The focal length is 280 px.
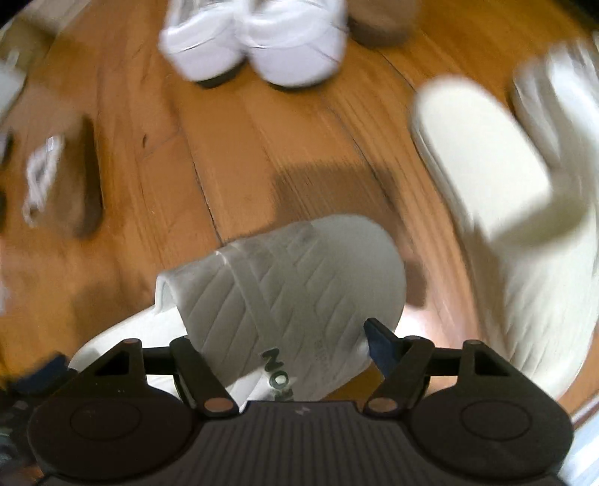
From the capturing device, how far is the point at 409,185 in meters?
0.19

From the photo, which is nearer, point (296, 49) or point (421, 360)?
point (421, 360)

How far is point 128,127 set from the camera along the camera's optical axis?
0.27 meters

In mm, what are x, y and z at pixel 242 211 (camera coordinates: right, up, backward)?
(-49, 40, -226)

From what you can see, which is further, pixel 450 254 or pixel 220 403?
pixel 450 254

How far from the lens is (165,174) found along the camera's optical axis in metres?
0.25

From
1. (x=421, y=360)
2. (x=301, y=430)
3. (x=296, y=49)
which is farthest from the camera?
(x=296, y=49)

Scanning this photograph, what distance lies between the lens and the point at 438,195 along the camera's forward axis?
0.617 feet

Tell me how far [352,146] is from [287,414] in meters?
0.20

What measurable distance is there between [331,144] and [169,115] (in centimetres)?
19.1

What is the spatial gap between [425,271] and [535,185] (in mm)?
109

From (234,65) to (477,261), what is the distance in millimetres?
273

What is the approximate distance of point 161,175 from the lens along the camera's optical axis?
0.825 feet

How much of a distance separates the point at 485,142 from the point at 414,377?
0.17 m

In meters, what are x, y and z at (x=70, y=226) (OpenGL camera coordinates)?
(-0.263, 0.038, -0.235)

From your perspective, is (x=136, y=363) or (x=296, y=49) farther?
(x=296, y=49)

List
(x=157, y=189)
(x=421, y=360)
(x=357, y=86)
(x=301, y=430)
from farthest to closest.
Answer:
(x=157, y=189)
(x=357, y=86)
(x=421, y=360)
(x=301, y=430)

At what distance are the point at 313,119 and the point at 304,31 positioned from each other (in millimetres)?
78

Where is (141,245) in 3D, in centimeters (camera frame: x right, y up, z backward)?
(-16.5, 1.6, -25.4)

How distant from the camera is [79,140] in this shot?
10.16 inches

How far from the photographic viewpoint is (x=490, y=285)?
0.15 meters

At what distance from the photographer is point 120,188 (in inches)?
10.55

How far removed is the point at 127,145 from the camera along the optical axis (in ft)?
0.89
